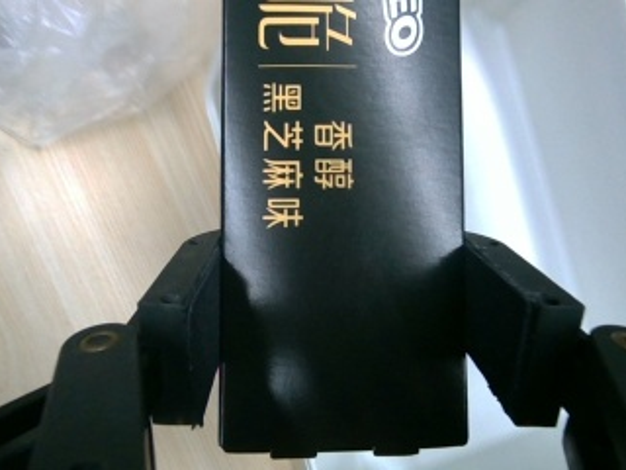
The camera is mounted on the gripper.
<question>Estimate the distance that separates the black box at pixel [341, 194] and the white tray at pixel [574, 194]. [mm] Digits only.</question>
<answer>243</answer>
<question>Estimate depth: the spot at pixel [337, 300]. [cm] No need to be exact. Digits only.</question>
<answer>8</answer>
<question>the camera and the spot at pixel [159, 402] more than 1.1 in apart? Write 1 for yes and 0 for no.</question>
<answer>1</answer>
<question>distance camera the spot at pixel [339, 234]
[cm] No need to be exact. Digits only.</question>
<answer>8</answer>
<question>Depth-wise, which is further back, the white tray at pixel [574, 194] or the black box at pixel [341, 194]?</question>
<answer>white tray</answer>
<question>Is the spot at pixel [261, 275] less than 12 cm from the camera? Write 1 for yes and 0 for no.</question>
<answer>1</answer>
